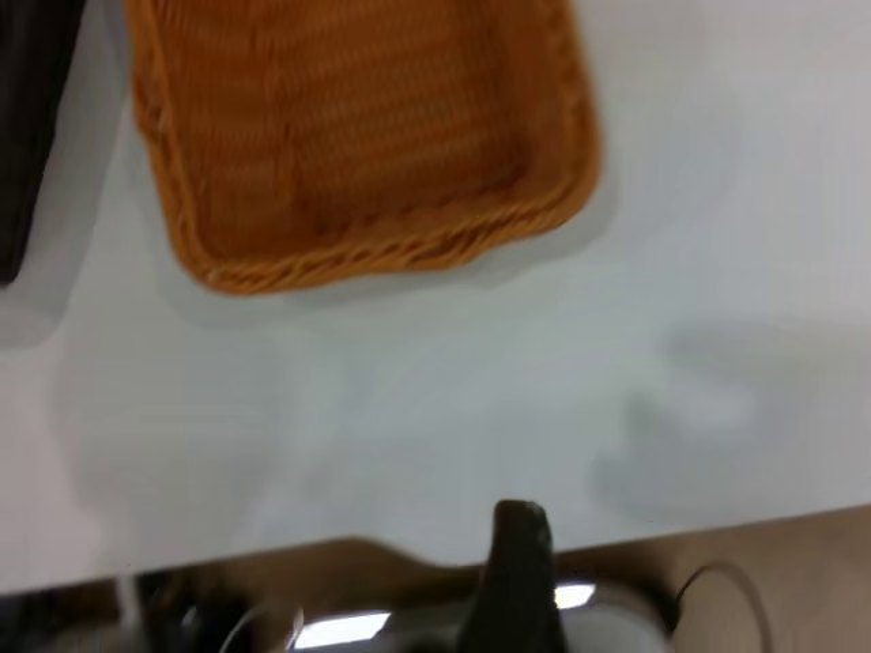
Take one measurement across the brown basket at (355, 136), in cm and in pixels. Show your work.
True size ≈ 20.7 cm
Edge pixels: (147, 147), (602, 147)
Size in pixels = 602 - 147 = 455 px
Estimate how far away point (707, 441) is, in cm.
41.4
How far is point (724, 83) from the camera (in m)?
0.420
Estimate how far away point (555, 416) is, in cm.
43.1
